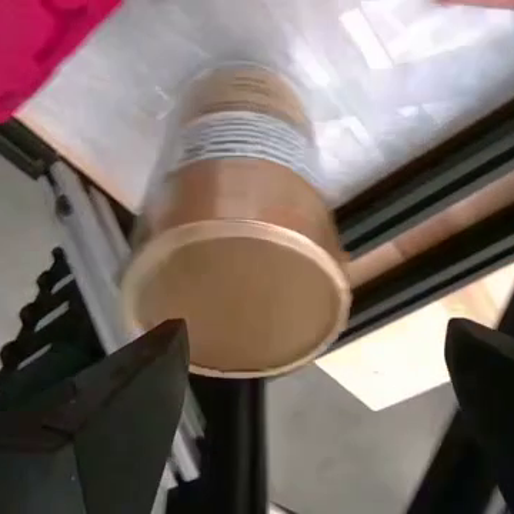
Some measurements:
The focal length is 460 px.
Q1. Is the tan lid at <236, 276> on the gripper's line, within 4.7 centimetres?
A) No B) Yes
A1. B) Yes

Q2. How much approach distance remains between the fingertips and the tan lid at <236, 276>?
A) 1.3 centimetres B) 2.4 centimetres
A2. A) 1.3 centimetres

